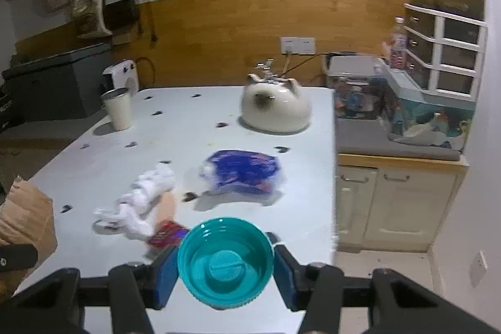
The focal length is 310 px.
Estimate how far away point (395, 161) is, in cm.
99.3
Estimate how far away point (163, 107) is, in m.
0.944
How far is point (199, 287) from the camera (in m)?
0.129
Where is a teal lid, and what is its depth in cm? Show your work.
Pixel: (225, 255)
Edge pixels: (186, 234), (262, 288)
Span in the image = sqrt((262 - 186)^2 + (288 - 234)^2) = 93 px
Real span: about 4.1 cm
Depth = focal length * real span / span in the image = 310 * 4.1 / 93 = 13.7 cm
